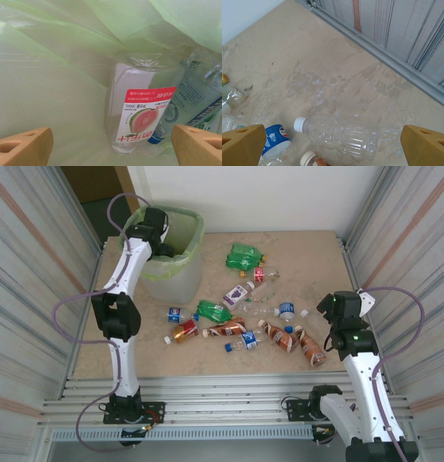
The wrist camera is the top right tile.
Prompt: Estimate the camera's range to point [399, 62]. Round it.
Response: Approx. 0.38 m.

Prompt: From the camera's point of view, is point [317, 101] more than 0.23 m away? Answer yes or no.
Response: Yes.

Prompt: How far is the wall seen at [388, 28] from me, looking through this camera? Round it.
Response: Approx. 0.34 m.

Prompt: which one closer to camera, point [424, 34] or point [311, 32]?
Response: Point [424, 34].

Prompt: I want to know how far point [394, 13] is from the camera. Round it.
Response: Approx. 0.30 m.

